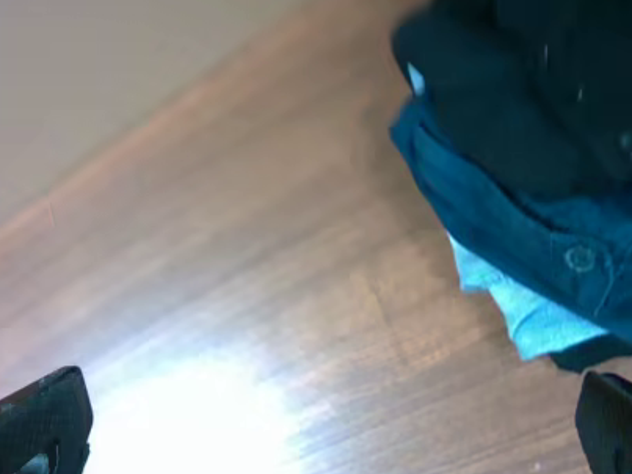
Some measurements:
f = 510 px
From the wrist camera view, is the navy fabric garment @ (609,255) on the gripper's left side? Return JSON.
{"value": false}
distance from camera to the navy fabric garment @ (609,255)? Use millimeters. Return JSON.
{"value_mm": 276}
